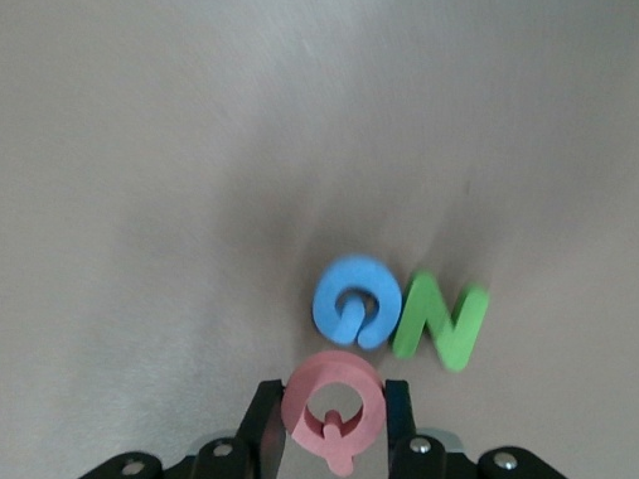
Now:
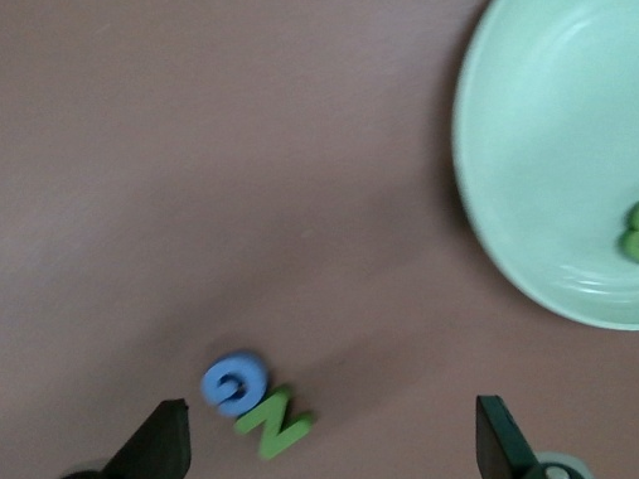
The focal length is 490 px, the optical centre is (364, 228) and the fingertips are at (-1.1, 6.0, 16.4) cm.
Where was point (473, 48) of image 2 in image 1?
out of view
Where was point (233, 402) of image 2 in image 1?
[372, 325]
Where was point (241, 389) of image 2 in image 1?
[370, 302]
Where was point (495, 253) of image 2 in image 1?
out of view
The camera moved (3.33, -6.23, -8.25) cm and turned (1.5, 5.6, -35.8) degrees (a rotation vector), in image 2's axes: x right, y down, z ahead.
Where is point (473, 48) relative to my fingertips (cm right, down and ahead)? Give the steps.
Same point in image 1: out of view, so can't triangulate
Depth ≈ 20.6 cm
Right of the camera = (x − centre x) × depth / focal length = (473 − 364) × 20.6 / 490 = 4.6 cm
Down from the camera = (y − centre y) × depth / focal length = (48 − 228) × 20.6 / 490 = -7.6 cm
From the fingertips = (right, down, depth) − fingertips = (4.6, -7.6, 20.6) − (-1.1, 6.0, 16.4) = (5.7, -13.6, 4.2) cm
Between the fingers? no
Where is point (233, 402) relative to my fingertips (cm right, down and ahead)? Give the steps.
Same point in image 1: (372, 325)
Lens distortion: small
Without the rotation = (372, 325) rotated by (-1.5, -5.6, 35.8) degrees = (264, 310)
Disparity in y = 310 − 402 = -92 px
Pixels from centre = 310 − 228 = 82 px
Depth = (focal length × move down − pixels from centre × move ahead) / disparity = (490 × (-6.23) − 82 × (-8.25)) / (-92) = (-3052.7 − (-676.5)) / (-92) = -2376.2 / (-92) = 25.8 cm
Right of the camera = (x − centre x) × depth / focal length = (233 − 364) × 25.8 / 490 = -6.9 cm
Down from the camera = (y − centre y) × depth / focal length = (402 − 228) × 25.8 / 490 = 9.2 cm
From the fingertips = (right, down, depth) − fingertips = (-6.9, 9.2, 25.8) − (-1.1, 6.0, 16.4) = (-5.8, 3.2, 9.4) cm
Between the fingers? no
